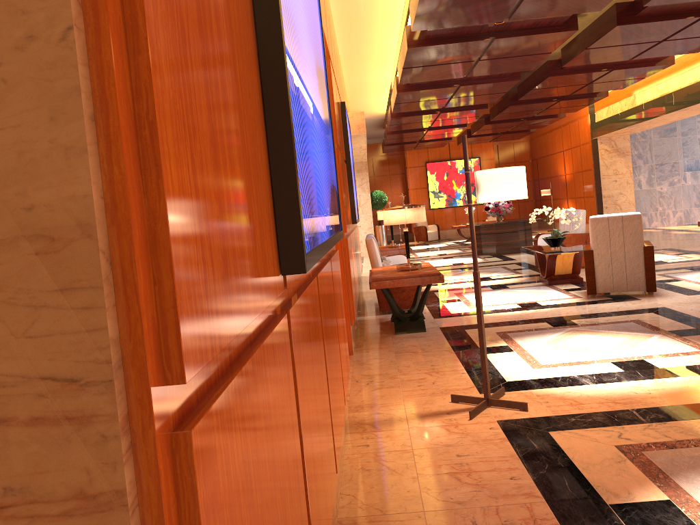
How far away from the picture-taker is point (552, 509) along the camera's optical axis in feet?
7.93

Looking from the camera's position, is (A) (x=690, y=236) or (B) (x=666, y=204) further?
(B) (x=666, y=204)

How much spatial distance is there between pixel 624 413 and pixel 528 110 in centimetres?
1194

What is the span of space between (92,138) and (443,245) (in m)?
18.5

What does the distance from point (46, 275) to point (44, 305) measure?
29mm

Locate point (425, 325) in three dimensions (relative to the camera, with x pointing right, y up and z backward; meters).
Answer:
(0.80, -0.92, -6.45)

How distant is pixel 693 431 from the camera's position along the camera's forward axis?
3044mm

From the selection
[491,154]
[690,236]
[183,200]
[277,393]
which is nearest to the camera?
[183,200]

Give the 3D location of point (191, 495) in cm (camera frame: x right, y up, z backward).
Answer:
(-17, -27, -64)

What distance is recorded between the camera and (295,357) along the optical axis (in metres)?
1.47

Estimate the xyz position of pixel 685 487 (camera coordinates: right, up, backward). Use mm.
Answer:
(1376, -1024, -2487)

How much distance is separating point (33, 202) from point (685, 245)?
13.3 metres

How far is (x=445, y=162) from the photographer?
22.1 meters

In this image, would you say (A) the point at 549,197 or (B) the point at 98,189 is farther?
(A) the point at 549,197

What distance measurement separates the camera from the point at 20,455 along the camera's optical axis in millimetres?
582

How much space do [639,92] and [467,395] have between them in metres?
13.0

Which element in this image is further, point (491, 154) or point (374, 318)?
point (491, 154)

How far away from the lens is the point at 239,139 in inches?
41.1

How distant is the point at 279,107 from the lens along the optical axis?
4.37 ft

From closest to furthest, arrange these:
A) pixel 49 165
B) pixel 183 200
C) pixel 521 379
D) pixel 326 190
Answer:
pixel 49 165 → pixel 183 200 → pixel 326 190 → pixel 521 379

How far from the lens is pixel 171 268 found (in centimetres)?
64

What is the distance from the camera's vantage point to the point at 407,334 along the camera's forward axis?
605 cm

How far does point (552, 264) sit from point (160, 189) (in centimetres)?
833
